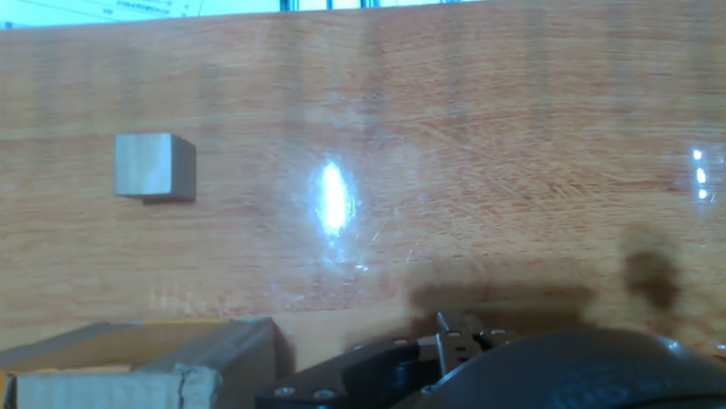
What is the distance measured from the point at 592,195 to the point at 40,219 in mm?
299

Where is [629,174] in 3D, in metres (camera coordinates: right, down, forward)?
(0.139, -0.017, 0.277)

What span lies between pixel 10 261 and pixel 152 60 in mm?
133

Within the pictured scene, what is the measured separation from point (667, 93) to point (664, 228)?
0.07 metres

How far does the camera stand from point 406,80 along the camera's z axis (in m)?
0.28

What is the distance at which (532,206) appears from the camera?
27.7 centimetres

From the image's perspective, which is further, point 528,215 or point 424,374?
point 528,215

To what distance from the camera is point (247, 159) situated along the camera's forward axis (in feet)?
0.92

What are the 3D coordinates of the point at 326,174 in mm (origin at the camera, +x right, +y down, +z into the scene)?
(-24, -18, 280)

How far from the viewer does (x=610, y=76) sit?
28.2 centimetres

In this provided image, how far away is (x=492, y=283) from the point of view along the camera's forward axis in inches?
10.77

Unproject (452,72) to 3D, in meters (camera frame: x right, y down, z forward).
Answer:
(0.045, -0.074, 0.284)

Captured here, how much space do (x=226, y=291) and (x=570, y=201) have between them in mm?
191

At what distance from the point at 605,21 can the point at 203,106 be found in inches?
8.93

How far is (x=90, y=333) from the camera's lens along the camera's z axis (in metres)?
0.24

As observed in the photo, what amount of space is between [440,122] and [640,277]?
0.13m

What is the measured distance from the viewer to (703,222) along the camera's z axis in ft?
0.90

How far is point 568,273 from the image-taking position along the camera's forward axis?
0.897 ft

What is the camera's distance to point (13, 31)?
28.8 cm

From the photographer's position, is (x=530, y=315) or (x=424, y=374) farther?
(x=530, y=315)
